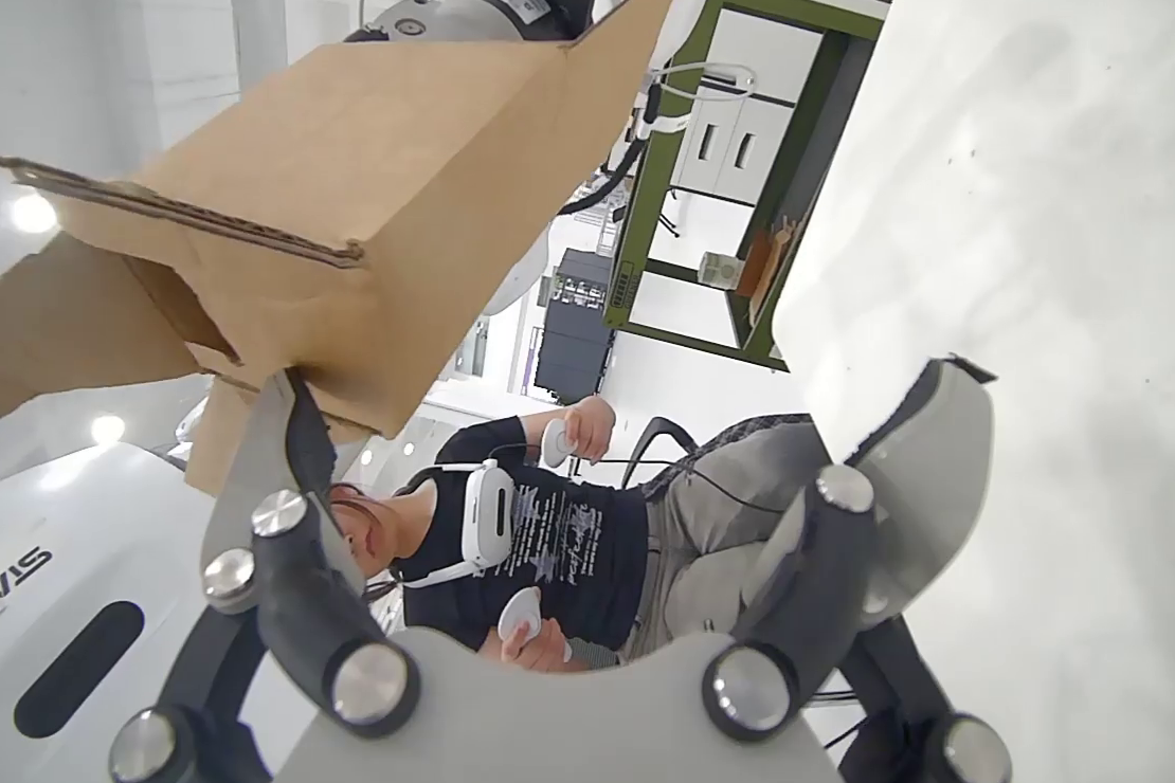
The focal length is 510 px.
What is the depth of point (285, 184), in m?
0.112
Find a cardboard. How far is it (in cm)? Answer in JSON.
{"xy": [338, 228], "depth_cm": 10.2}
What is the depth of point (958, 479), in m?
0.075
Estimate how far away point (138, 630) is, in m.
0.262
